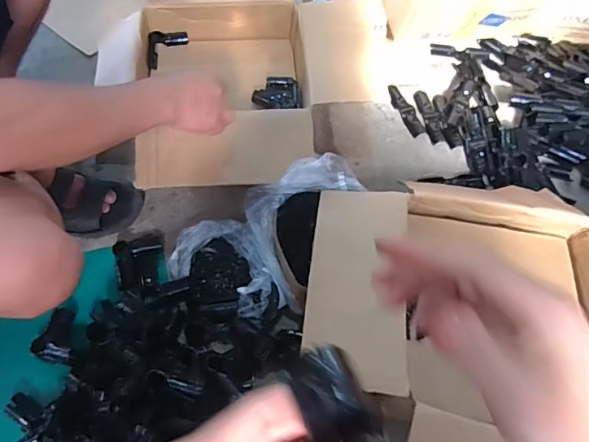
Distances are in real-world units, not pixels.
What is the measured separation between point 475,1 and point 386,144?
0.302 meters

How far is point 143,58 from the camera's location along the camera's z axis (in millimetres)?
915

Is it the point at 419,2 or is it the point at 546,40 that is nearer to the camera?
the point at 419,2

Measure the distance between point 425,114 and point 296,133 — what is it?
1.115 feet

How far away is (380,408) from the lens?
2.451ft

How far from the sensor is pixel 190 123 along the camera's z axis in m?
0.638

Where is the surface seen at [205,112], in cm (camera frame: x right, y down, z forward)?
(-12.6, -15.2, 64.9)

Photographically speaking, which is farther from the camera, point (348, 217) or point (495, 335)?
point (348, 217)

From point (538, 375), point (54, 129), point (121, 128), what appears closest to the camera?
point (538, 375)

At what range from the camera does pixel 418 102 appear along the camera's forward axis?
1.027 metres

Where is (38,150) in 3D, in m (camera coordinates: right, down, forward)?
(-0.261, -0.071, 0.452)

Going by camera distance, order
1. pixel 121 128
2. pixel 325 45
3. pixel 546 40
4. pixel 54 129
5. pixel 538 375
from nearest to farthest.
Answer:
pixel 538 375
pixel 54 129
pixel 121 128
pixel 325 45
pixel 546 40

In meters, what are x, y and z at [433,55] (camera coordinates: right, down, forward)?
(0.305, -0.373, 1.102)

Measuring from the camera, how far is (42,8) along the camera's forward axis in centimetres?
74.7

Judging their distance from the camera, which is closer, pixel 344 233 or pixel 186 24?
pixel 344 233

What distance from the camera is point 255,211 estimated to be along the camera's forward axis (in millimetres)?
790

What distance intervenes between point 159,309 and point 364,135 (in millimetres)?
532

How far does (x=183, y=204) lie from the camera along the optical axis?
0.866 meters

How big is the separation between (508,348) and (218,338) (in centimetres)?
56.1

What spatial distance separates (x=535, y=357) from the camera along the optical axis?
242 mm

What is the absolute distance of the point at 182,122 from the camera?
62.7 cm

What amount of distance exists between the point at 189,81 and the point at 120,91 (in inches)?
4.47

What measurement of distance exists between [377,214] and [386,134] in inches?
11.61
